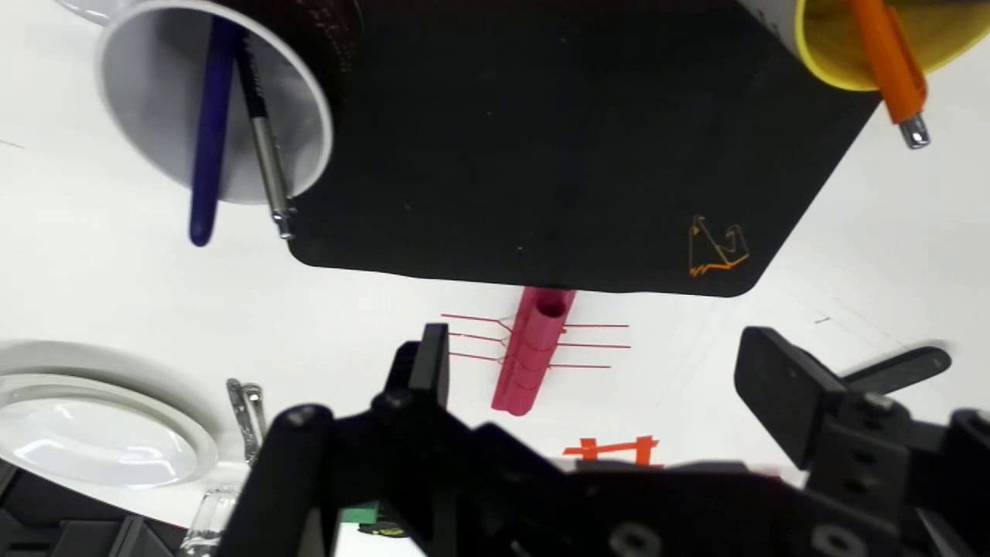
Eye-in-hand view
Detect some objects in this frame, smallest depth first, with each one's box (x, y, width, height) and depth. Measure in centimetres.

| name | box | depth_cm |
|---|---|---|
| orange pen | [848, 0, 82, 149] | 20.3 |
| white mug | [57, 0, 276, 204] | 22.3 |
| black silver pen | [237, 33, 56, 207] | 23.3 |
| blue pen | [189, 16, 55, 231] | 24.0 |
| yellow mug | [737, 0, 253, 91] | 24.0 |
| black mat | [290, 0, 589, 296] | 34.0 |
| pink plastic tube | [492, 287, 84, 129] | 42.2 |
| white plate | [0, 374, 217, 114] | 55.2 |
| clear glass | [176, 486, 64, 71] | 65.6 |

